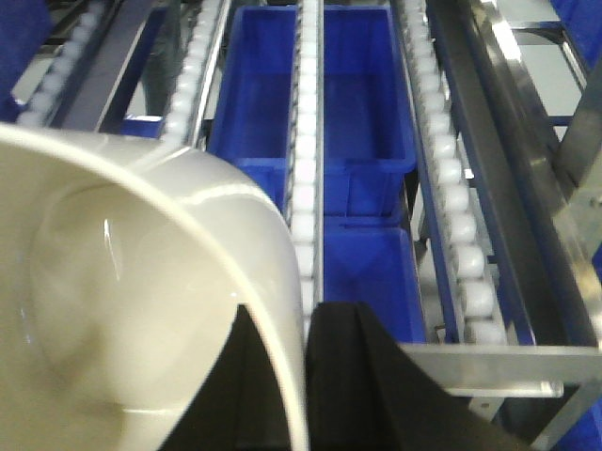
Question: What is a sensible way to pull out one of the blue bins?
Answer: Grip its rim and slide it slowly

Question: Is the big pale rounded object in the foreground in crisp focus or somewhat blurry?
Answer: Somewhat blurry

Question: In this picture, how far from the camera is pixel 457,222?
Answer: 43.3 centimetres.

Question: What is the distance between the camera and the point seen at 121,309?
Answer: 16.6 centimetres.

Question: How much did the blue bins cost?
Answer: Can't tell from the photo

